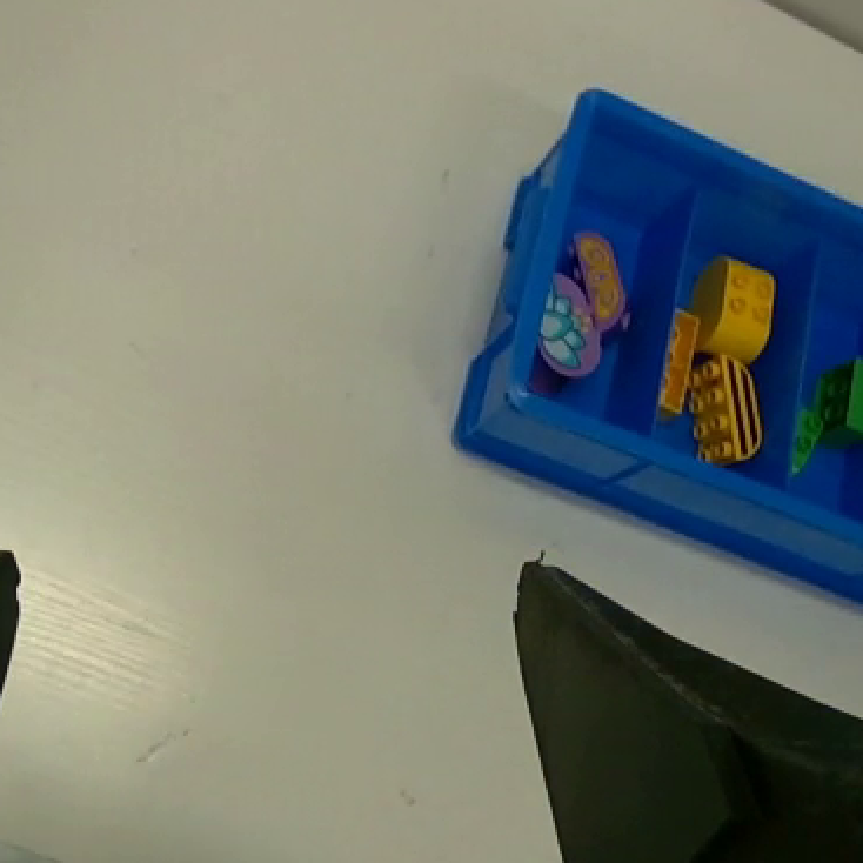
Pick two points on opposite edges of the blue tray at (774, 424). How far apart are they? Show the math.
Physical span ≈ 20.6 cm
Opposite edges: (727, 549), (859, 206)
Span in pixels = √((859 - 727)² + (549 - 206)²) = 368 px
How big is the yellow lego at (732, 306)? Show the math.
Physical span ≈ 5.7 cm
Opposite edges: (720, 354), (744, 263)
Span in pixels = √((744 - 720)² + (354 - 263)²) = 94 px
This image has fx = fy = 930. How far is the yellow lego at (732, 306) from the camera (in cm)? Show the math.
Distance = focal length × physical span / span in pixels = 930 × 5.7 / 94 = 56.4 cm
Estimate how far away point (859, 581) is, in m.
0.53
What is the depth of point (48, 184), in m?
0.50
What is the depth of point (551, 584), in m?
0.13
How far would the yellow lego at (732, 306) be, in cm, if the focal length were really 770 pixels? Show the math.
Distance = focal length × physical span / span in pixels = 770 × 5.7 / 94 = 46.7 cm
